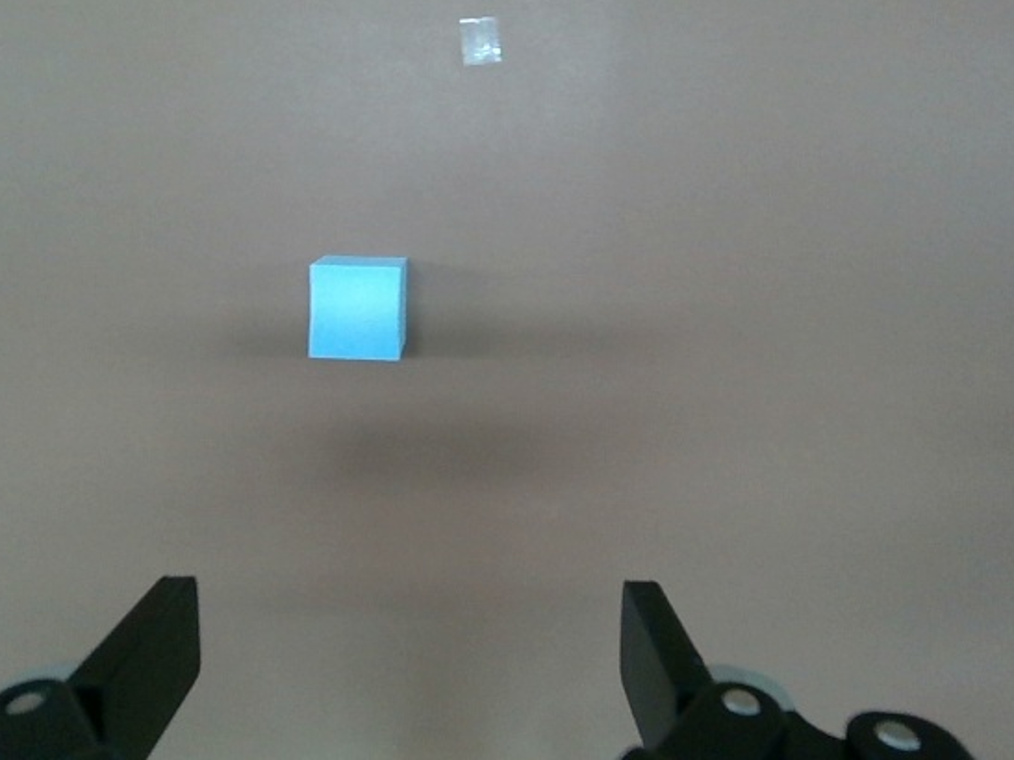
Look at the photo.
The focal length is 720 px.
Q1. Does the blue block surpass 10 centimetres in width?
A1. Nope

